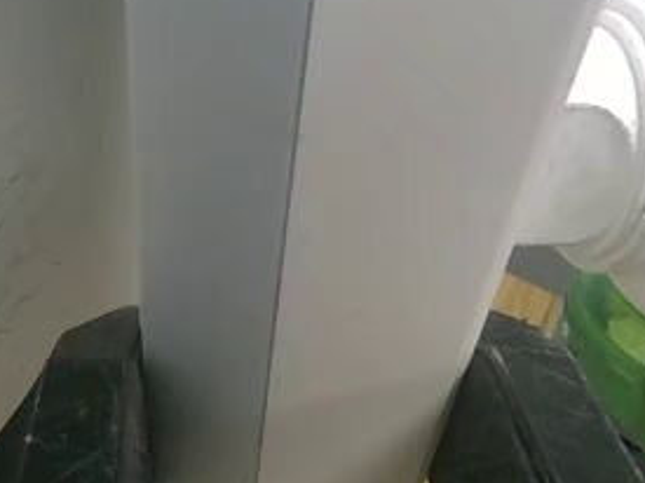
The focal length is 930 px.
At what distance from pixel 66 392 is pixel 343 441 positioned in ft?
0.079

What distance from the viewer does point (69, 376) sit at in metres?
0.078

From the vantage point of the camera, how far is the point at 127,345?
0.081 meters

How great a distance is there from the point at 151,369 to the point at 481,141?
3.4 centimetres

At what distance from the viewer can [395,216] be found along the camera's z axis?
67 mm

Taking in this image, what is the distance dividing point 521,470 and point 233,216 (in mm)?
27

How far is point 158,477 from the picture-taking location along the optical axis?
8.6cm

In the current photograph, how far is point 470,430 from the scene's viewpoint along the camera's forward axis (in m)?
0.078

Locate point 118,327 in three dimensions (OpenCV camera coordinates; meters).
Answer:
(-0.019, 0.008, 0.086)

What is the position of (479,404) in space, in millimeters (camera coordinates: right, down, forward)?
(13, 13, 77)

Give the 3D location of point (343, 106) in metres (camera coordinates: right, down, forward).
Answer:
(0.001, -0.009, 0.062)

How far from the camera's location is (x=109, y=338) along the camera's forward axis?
8.4cm

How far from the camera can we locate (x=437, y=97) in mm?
62

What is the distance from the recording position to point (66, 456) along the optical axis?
0.068 metres

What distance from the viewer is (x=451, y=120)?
64 millimetres
